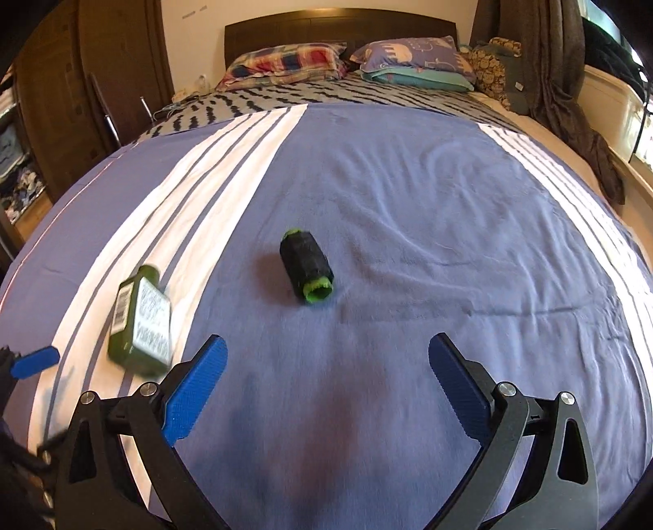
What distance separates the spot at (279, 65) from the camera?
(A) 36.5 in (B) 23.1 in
(A) 36.5 in
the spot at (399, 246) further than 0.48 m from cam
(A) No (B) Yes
(A) No
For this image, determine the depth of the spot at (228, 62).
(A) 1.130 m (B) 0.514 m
(A) 1.130 m
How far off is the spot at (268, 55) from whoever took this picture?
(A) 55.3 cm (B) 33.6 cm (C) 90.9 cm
(C) 90.9 cm
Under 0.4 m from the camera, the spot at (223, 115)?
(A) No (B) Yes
(A) No
